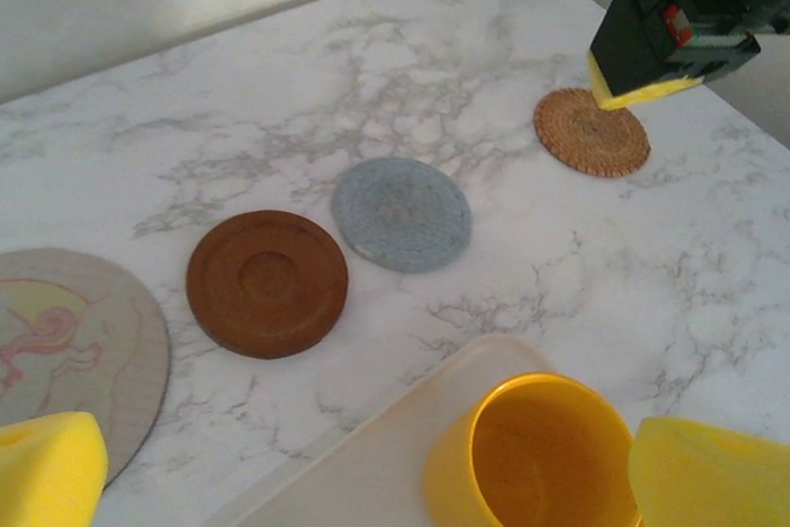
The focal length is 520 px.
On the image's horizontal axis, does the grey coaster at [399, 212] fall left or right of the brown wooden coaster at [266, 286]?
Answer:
right
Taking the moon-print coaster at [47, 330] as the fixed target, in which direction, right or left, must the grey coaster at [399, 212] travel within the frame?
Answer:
left
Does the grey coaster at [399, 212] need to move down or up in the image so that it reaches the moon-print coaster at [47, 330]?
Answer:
down
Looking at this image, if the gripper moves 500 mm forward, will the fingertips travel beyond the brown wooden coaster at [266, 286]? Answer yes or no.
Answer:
yes
